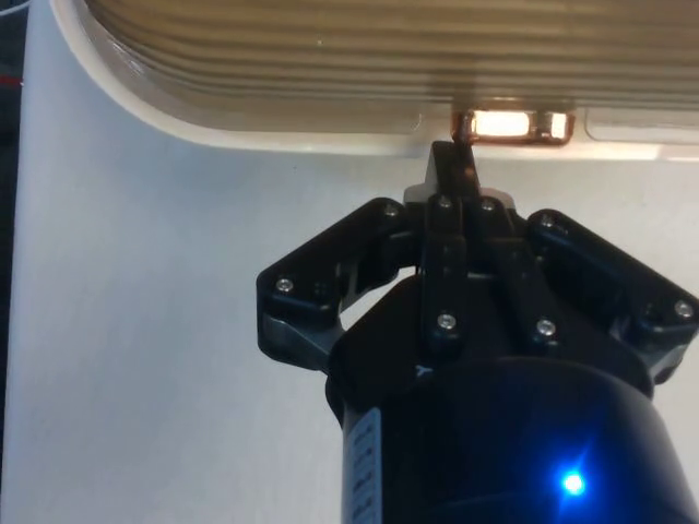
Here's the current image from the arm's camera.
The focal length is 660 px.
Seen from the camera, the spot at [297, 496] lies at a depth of 0.507 meters.
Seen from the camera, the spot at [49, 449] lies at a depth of 0.495 meters.
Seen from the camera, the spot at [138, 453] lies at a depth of 0.496 meters.
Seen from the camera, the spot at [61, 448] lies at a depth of 0.495 meters.
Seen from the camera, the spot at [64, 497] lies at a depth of 0.507 meters.
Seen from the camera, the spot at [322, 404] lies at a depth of 0.485 meters.
